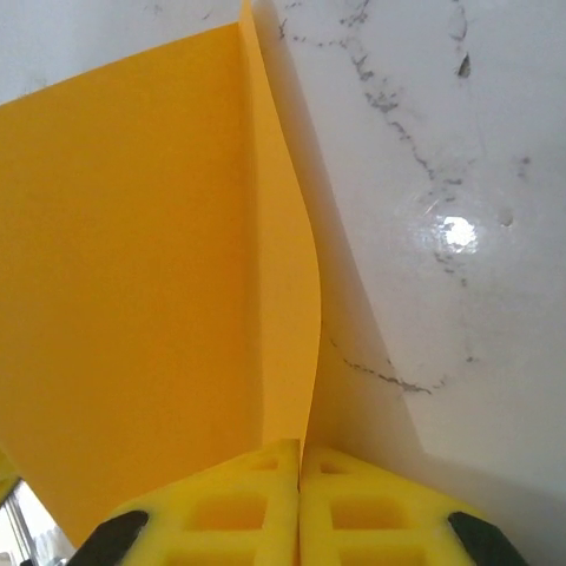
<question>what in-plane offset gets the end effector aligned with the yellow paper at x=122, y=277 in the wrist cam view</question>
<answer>3.9 cm to the left and 3.2 cm up</answer>
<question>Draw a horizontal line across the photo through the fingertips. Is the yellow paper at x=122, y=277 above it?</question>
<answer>yes</answer>
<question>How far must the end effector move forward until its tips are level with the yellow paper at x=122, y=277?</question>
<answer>around 2.1 cm</answer>
